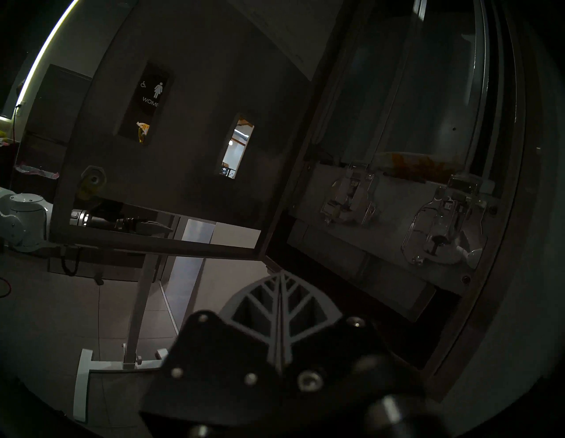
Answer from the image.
The spot at pixel (130, 305) has a depth from the camera of 1.542 metres.
Between the spot at pixel (242, 195) and the spot at pixel (189, 354), the one more in the foreground is the spot at pixel (189, 354).
The range from the camera to the spot at pixel (145, 338) is 1.258 metres.
The distance from the spot at pixel (189, 354) to the spot at pixel (107, 286) is 2.169 metres.
The camera is separated from the spot at pixel (456, 290) by 0.176 metres.
Relative to the camera, the spot at pixel (107, 286) sits at a depth of 1.608 metres.
In camera coordinates, the spot at pixel (152, 179) has a depth of 0.263 metres.
